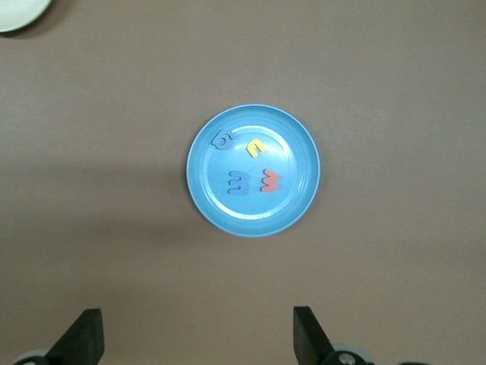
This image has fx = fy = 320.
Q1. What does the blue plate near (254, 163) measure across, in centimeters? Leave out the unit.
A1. 19.7

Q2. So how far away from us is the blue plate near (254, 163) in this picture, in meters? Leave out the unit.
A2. 0.497

